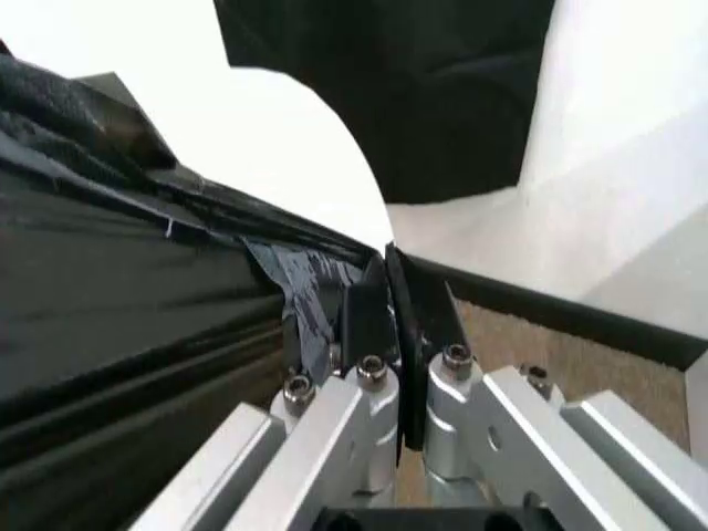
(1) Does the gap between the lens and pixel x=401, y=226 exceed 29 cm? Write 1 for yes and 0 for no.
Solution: 1
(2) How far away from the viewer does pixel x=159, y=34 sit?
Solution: 39.5 cm
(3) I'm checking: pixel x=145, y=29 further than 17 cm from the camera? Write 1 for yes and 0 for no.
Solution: 1
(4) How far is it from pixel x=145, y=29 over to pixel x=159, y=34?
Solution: 2.1 cm
